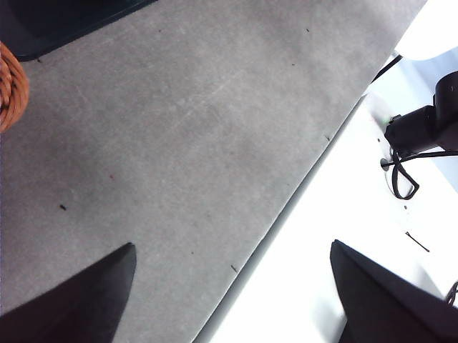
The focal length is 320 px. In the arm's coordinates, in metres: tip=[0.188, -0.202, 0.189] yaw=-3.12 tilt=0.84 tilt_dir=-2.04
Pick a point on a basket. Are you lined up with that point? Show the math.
Basket: at (13, 78)
Where the gripper would land if lowered straight down: (137, 274)
Gap right in the image ≈ -0.102 m
Gap up in the image ≈ 0.108 m
Image right, in the arm's axes = (cos(yaw), sin(yaw)) = (cos(-3.12), sin(-3.12)) = (-1.000, -0.022)
Image up, in the arm's axes = (-sin(yaw), cos(yaw)) = (0.022, -1.000)
Move = gap right × image right + gap up × image up = -0.102 × (-1.000, -0.022) + 0.108 × (0.022, -1.000) = (0.104, -0.106) m
New position = tip + move = (0.188, -0.202) + (0.104, -0.106) = (0.292, -0.308) m
Distance to move = √(0.104² + (-0.106)²) = 0.148 m
Lined up (within 0.02 m)? 0.148 ≥ 0.02, so no
